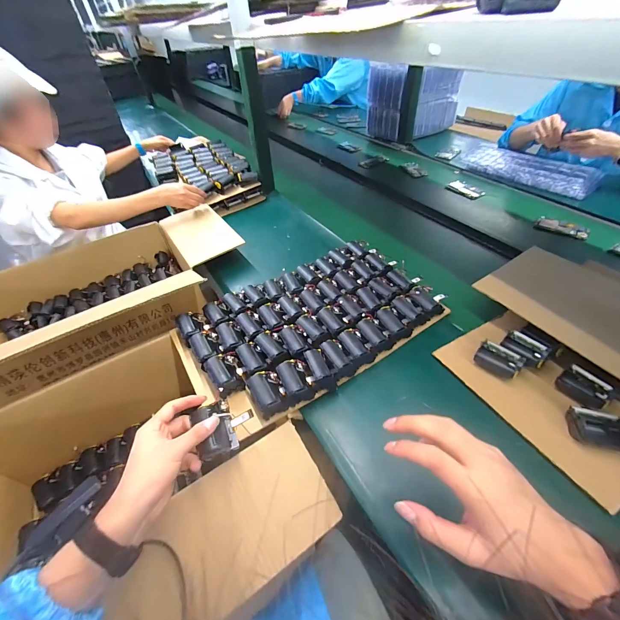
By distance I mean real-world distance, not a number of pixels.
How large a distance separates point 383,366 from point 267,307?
0.260 metres

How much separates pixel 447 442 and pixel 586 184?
3.755 feet

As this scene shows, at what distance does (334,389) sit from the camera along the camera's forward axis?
529 mm

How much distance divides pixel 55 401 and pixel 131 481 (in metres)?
0.439

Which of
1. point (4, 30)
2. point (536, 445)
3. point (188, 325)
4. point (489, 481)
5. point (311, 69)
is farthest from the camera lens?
point (311, 69)

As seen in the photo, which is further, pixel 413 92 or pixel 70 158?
pixel 413 92

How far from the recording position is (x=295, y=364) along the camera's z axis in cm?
52.9

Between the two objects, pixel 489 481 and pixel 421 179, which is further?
pixel 421 179

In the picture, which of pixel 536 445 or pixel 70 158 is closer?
pixel 536 445

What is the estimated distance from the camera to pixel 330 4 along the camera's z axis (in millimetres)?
868

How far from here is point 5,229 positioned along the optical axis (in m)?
0.815

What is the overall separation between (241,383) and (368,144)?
136.1cm

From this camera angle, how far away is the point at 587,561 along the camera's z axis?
0.797 feet

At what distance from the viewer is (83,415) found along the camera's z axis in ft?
2.217

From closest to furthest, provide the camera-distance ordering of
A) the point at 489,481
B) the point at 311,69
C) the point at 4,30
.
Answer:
the point at 489,481 < the point at 4,30 < the point at 311,69

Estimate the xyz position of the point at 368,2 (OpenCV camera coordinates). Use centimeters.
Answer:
(16.3, -85.7, 84.1)

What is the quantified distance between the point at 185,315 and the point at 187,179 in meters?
0.679

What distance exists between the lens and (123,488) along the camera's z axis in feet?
1.106

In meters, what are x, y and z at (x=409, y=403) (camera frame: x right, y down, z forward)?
(0.174, 0.163, 0.525)

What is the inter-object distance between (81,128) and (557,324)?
62.39 inches

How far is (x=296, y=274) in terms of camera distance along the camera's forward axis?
72.1 cm

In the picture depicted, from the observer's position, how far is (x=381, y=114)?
4.416ft

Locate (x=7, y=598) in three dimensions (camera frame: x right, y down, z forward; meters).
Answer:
(-0.271, 0.259, 0.271)
